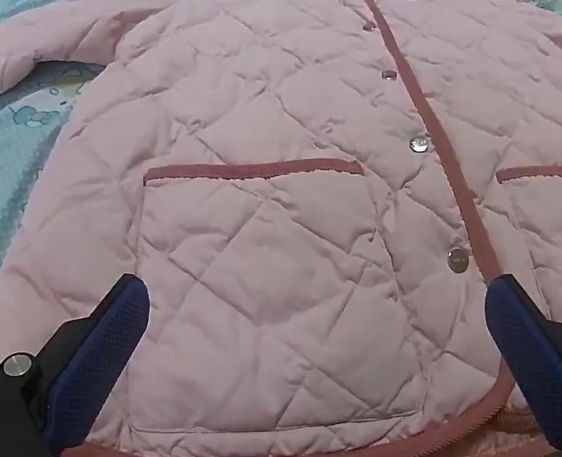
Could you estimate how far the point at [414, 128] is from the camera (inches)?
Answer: Approx. 11.9 in.
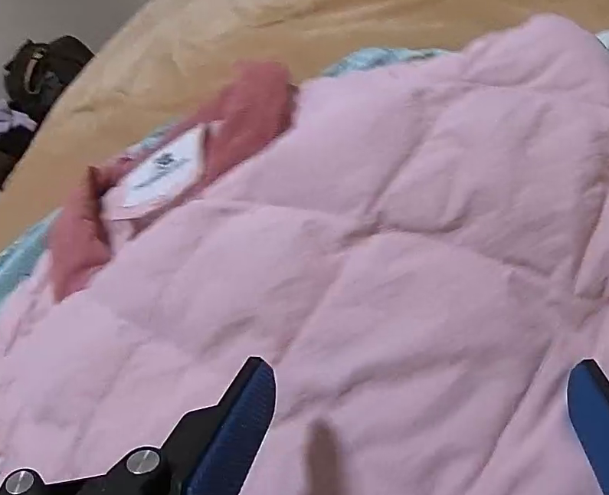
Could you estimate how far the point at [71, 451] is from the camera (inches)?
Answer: Approx. 6.2 in.
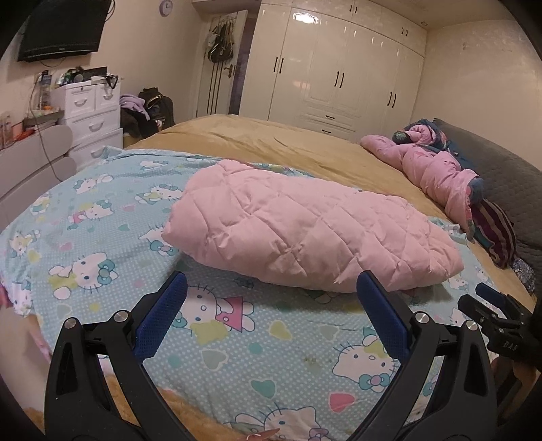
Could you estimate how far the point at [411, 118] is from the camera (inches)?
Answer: Approx. 88.7 in.
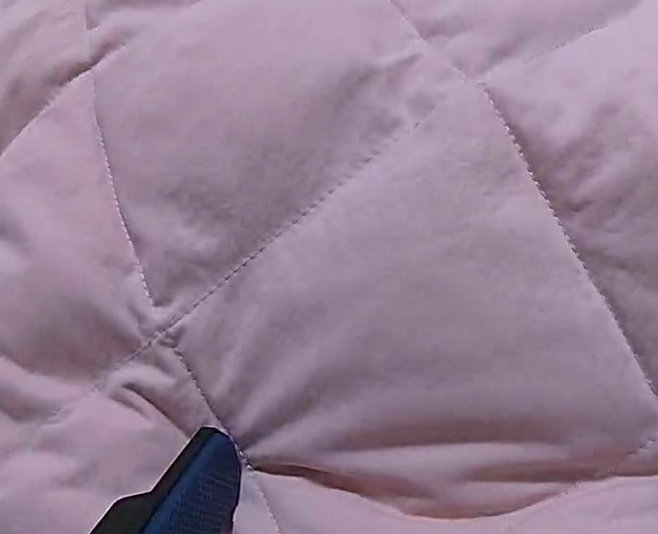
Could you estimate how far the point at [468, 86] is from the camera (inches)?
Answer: Approx. 4.1 in.
